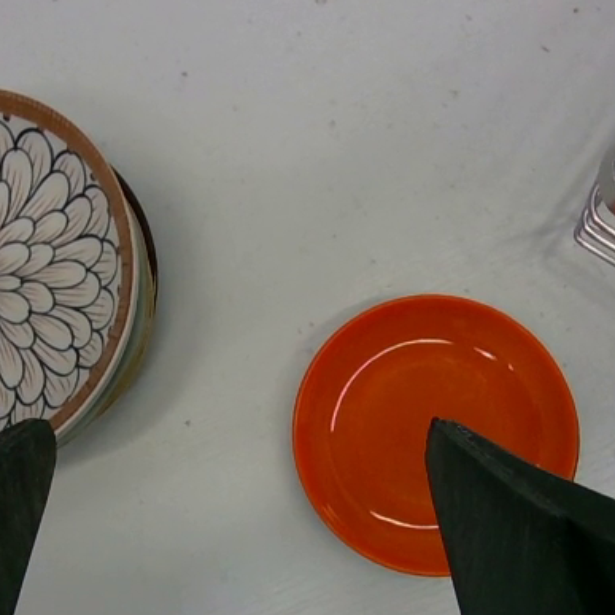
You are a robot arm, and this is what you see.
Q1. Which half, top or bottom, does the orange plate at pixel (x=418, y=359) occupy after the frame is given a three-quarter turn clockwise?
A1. top

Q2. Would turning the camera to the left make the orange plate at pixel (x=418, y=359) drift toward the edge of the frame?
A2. yes

